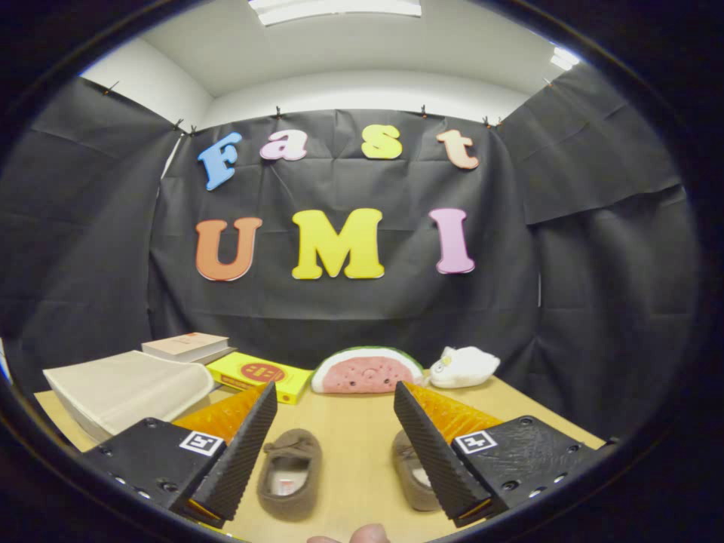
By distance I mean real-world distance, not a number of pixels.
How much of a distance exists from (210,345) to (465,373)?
76.5 cm

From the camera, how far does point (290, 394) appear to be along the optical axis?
0.503 metres

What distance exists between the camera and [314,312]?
0.894 meters

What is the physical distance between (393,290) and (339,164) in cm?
65.5

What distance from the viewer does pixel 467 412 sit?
93mm

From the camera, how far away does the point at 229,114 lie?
1.026 metres

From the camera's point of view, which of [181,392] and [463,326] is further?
[463,326]

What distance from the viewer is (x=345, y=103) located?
1012mm

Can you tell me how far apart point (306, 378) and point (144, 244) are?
1.038 metres

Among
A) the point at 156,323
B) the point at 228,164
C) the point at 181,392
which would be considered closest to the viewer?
the point at 181,392

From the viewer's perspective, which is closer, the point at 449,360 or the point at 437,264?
the point at 449,360

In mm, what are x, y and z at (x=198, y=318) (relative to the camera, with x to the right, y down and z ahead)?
(-702, 234, 861)

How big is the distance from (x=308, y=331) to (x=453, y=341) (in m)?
0.581

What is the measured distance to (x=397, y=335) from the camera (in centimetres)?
89.5

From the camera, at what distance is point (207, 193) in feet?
3.082

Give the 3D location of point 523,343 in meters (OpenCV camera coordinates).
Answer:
(0.728, 0.358, 0.855)

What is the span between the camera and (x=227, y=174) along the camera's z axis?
37.27 inches

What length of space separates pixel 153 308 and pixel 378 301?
3.457 ft

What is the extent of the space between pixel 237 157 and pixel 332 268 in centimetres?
80.6

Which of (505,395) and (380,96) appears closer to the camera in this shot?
(505,395)

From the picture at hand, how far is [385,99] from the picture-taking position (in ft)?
3.316

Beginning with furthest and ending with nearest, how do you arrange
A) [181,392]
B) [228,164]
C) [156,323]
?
1. [228,164]
2. [156,323]
3. [181,392]

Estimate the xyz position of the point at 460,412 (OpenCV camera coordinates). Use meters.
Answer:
(0.051, 0.080, 0.094)
